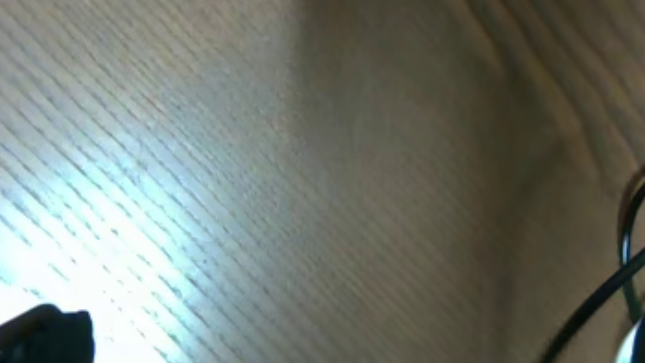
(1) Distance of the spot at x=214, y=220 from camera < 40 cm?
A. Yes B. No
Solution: A
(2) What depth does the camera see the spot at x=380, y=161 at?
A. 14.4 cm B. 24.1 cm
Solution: B
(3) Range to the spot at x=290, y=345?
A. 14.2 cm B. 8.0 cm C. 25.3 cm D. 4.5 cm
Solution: C
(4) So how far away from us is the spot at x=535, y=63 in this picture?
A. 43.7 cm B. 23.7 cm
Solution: B
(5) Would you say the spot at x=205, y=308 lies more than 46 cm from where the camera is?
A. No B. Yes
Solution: A
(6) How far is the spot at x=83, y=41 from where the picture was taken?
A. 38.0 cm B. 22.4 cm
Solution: B
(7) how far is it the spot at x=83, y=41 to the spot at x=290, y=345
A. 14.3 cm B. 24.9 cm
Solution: A
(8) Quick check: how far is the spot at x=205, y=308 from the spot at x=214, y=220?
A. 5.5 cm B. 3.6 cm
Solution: B
